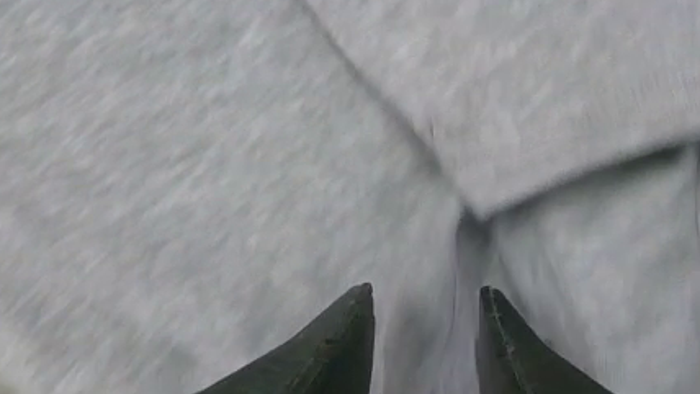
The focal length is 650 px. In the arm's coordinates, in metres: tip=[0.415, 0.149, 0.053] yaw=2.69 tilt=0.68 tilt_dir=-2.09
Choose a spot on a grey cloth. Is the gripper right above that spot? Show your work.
Grey cloth: pixel (239, 76)
Where the gripper would land: (423, 268)
Gap right in the picture ≈ -0.049 m
Gap up in the picture ≈ 0.053 m
Picture right, in the arm's axes = (cos(yaw), sin(yaw)) = (cos(2.69), sin(2.69)) = (-0.900, 0.436)
Picture up, in the arm's axes = (-sin(yaw), cos(yaw)) = (-0.436, -0.900)
Move = gap right × picture right + gap up × picture up = -0.049 × (-0.900, 0.436) + 0.053 × (-0.436, -0.900) = (0.021, -0.069) m
Goal = tip + move = (0.415, 0.149) + (0.021, -0.069) = (0.436, 0.080) m
Distance to move = √(0.021² + (-0.069)²) = 0.072 m
Lined up (within 0.02 m)? 0.072 ≥ 0.02, so no
